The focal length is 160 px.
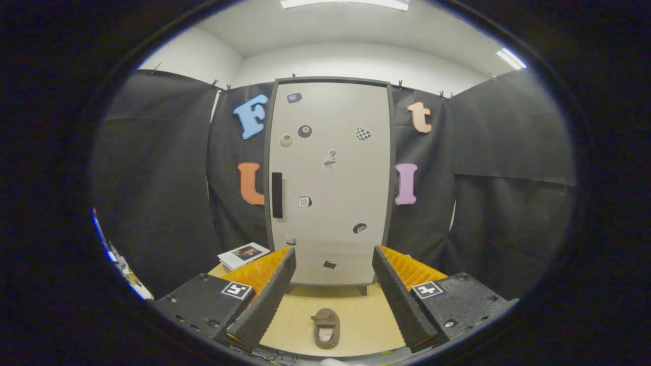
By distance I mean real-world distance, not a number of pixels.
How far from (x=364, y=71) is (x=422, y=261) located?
1749 millimetres

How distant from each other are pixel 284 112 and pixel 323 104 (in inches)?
4.72

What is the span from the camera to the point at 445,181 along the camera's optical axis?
3.039 ft

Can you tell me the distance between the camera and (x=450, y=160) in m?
0.898

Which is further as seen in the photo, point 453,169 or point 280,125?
point 453,169

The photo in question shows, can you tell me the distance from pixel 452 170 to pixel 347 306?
3.664ft

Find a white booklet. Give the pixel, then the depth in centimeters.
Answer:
(243,254), 66.3 centimeters

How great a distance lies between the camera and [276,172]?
440mm

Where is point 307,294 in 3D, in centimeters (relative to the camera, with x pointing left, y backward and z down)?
(10.0, -55.3, 54.8)

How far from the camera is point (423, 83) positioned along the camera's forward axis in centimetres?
90.5

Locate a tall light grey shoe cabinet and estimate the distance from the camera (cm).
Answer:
[330,178], 44.2 cm

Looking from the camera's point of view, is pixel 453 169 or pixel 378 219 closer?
pixel 378 219

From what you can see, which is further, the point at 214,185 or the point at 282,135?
the point at 214,185

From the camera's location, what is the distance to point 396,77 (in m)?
0.931

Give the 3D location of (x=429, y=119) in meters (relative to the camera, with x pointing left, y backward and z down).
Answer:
(-0.712, -0.923, -0.541)

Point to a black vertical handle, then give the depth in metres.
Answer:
(277, 195), 0.442 metres

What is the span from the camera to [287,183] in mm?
443

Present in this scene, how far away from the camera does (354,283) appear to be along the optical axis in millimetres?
483

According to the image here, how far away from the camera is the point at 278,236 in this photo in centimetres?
45.8

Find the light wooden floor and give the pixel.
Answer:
[363, 315]

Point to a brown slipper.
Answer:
[326,328]

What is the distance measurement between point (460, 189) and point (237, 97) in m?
1.795
